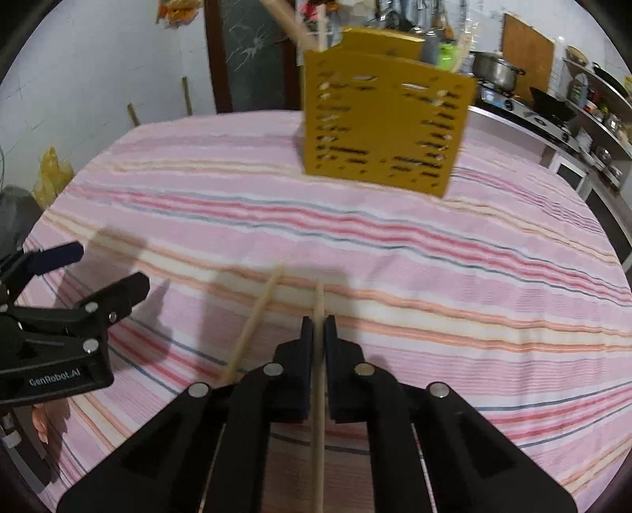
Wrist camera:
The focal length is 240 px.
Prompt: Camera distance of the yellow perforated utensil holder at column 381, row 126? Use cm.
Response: Approximately 19.0 centimetres

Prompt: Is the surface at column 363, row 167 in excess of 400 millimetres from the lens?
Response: No

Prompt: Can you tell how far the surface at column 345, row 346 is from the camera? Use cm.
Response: Approximately 8.8 centimetres

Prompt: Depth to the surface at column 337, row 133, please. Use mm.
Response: Approximately 205 millimetres

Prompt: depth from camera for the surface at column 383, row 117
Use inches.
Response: Approximately 7.2 inches

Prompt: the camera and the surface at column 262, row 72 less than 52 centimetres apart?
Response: No

